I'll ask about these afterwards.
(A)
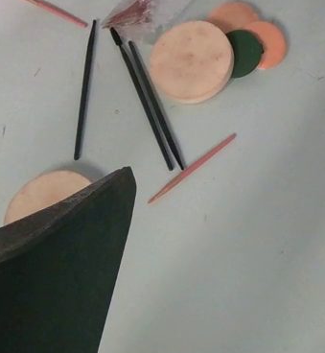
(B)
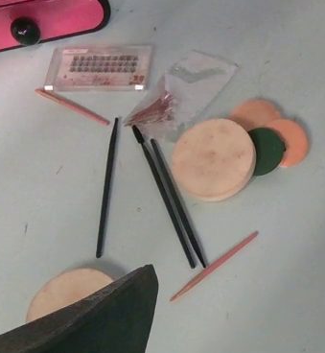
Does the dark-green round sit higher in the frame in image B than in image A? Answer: no
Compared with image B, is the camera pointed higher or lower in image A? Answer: lower
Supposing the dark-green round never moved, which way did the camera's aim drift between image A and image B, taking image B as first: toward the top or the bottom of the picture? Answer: the bottom
